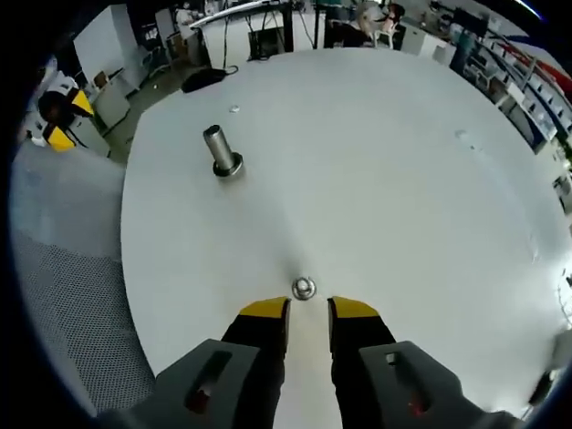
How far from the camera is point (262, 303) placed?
94 millimetres

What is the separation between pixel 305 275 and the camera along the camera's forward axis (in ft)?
0.533

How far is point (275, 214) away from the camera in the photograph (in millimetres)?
190

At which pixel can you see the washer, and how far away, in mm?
(303, 287), 158 mm

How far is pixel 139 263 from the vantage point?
17.9 centimetres

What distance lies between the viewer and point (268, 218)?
0.621ft

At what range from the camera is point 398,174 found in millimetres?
199

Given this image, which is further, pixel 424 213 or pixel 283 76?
pixel 283 76

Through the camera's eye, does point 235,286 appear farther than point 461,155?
No

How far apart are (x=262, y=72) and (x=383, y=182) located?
35.6 centimetres

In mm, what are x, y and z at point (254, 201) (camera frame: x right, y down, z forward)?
(-33, -13, 199)

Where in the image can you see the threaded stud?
(221,151)

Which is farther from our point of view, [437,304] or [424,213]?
[424,213]

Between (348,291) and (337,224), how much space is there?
0.211 ft

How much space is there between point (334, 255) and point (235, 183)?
0.427 ft

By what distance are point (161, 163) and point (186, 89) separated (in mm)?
237

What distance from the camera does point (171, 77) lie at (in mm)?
2340

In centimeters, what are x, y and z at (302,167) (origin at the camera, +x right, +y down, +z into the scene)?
(1.8, -5.3, 21.2)

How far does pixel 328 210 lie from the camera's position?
0.187m
